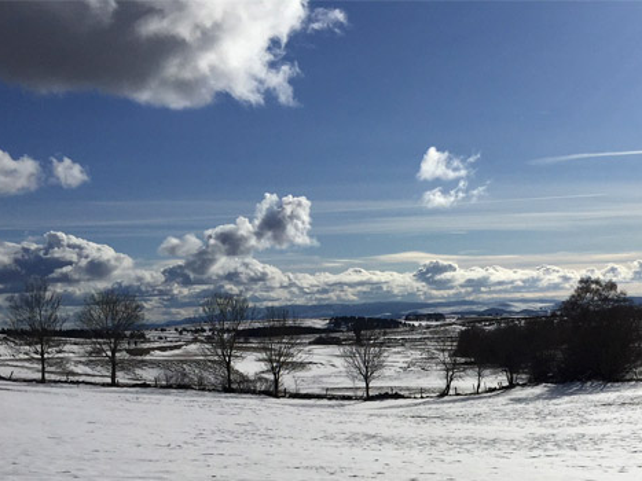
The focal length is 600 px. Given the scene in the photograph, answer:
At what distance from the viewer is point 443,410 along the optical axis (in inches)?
1677

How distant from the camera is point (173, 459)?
66.6 feet

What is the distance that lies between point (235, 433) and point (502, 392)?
105ft

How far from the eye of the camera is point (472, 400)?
48652 millimetres

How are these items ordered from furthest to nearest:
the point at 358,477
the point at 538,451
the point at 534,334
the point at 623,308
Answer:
the point at 534,334 → the point at 623,308 → the point at 538,451 → the point at 358,477

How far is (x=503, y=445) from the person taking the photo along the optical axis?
2464cm

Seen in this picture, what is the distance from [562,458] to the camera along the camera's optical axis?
21.0 meters

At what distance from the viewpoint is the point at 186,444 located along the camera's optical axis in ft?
78.6

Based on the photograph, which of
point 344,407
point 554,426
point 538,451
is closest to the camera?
point 538,451

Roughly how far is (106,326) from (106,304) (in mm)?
2606

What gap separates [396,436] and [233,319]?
36.2 meters

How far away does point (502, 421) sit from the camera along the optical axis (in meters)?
35.0

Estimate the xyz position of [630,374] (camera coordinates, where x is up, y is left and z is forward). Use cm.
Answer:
(-1360, -3133, 5888)

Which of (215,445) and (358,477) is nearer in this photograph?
(358,477)

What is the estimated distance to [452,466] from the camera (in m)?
19.6

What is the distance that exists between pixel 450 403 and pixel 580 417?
50.0 feet

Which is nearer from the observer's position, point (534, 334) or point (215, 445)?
point (215, 445)

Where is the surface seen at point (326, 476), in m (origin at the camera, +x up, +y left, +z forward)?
(-6.95, -0.18, 17.79)

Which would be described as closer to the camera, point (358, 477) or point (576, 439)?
point (358, 477)

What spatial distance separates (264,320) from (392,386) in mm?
17390

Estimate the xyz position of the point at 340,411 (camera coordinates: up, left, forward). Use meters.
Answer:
(-12.02, -1.39, 42.33)

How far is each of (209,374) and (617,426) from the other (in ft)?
188

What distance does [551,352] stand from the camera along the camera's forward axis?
6594 cm
